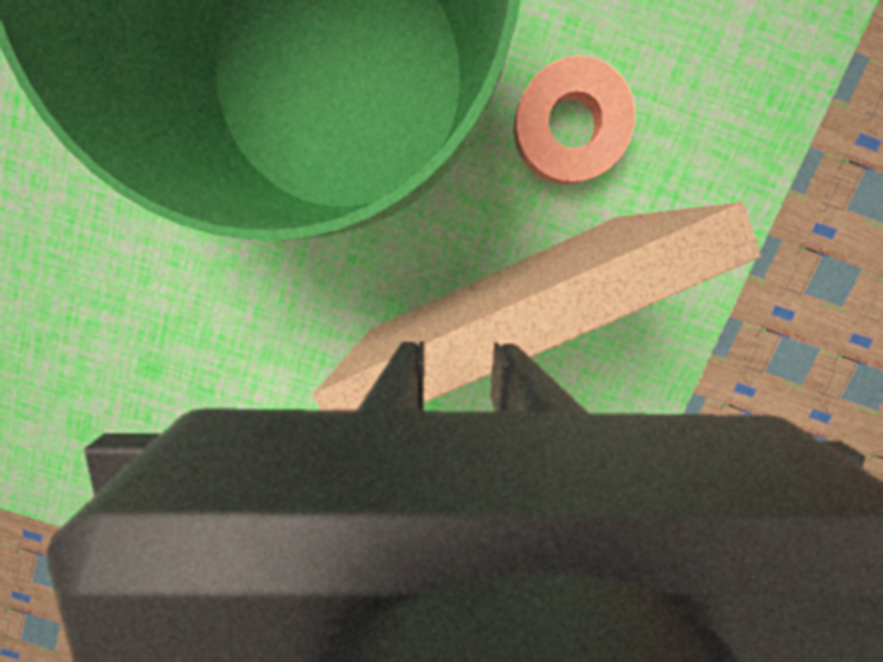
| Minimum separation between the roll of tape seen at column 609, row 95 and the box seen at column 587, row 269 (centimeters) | 3.0 cm |
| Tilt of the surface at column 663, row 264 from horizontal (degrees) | 0 deg |
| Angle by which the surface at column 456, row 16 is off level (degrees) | 74 deg |
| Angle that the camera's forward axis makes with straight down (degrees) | 11 deg |
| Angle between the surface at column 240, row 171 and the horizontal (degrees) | 75 deg |
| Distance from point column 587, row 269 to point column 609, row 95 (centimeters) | 15.4 cm |
